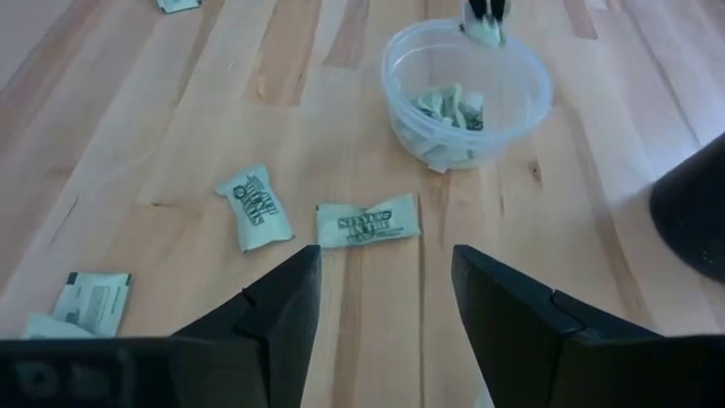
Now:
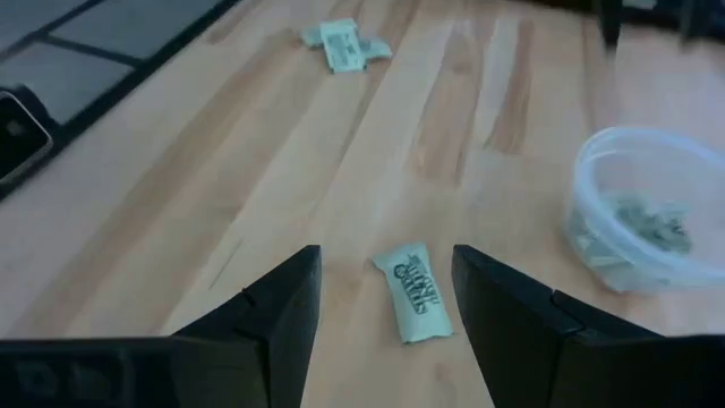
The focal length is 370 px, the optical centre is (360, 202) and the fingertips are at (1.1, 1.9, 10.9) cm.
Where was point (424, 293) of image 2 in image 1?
[260, 207]
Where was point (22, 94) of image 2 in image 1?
out of view
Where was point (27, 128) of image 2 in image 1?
out of view
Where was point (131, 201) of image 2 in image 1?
out of view
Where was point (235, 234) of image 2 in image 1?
[70, 192]
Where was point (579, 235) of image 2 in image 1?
[401, 129]
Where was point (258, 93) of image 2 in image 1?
[82, 46]
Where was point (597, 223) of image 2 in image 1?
[407, 116]
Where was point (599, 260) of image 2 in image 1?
[421, 148]
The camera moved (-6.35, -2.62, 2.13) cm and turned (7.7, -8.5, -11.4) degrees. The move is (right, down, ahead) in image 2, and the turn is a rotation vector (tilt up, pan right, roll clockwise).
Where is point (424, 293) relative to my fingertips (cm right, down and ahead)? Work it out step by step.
In image 1: (260, 207)
Lens distortion: small
Corrected for the turn = (260, 207) rotated by (-7.7, 8.5, 11.4) degrees = (312, 242)
Parallax in x = 312 − 424 = -112 px
Pixels from centre = 312 − 360 = -48 px
Depth = (focal length × move right − pixels from centre × move ahead) / parallax = (370 × (-6.35) − (-48) × 2.13) / (-112) = (-2349.5 − (-102.24)) / (-112) = -2247.26 / (-112) = 20.1 cm
Right of the camera = (x − centre x) × depth / focal length = (424 − 360) × 20.1 / 370 = 3.5 cm
Down from the camera = (y − centre y) × depth / focal length = (293 − 202) × 20.1 / 370 = 4.9 cm
From the fingertips = (right, down, depth) − fingertips = (3.5, 4.9, 20.1) − (1.1, 1.9, 10.9) = (2.4, 3.0, 9.2) cm
Between the fingers? no
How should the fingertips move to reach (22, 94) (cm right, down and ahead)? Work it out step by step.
In image 1: out of view, so can't triangulate
Depth by eye ≈ 22.7 cm
Right of the camera ≈ -21.0 cm
Down from the camera ≈ -6.7 cm
From the fingertips = (right, down, depth) − fingertips = (-21.0, -6.7, 22.7) − (1.1, 1.9, 10.9) = (-22.1, -8.6, 11.8) cm
Between the fingers? no
